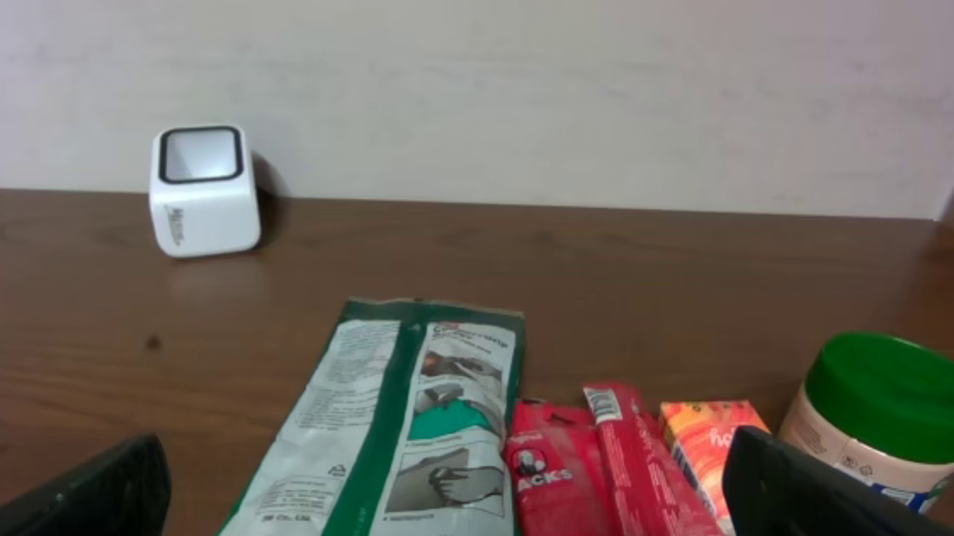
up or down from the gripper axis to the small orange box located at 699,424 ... Down.
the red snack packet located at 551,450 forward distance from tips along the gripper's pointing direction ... 148 mm.
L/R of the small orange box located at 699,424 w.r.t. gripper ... Right.
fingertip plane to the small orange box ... 169 mm.
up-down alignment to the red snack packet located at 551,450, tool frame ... Down: 124 mm.
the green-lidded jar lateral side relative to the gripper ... Right.
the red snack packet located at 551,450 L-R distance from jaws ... Right: 57 mm.
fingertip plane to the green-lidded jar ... 122 mm.
